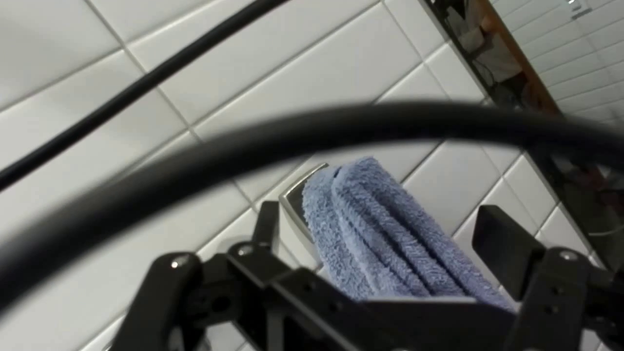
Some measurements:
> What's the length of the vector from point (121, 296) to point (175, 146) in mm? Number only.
110
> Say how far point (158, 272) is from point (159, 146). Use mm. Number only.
189
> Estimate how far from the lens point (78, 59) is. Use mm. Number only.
255
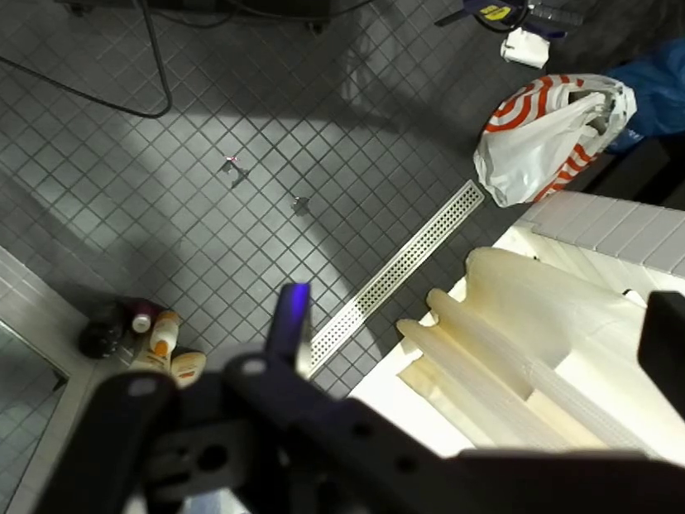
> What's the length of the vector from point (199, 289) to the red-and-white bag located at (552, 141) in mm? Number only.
913
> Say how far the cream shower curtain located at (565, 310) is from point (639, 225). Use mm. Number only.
244
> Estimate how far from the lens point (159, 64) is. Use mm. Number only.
1367
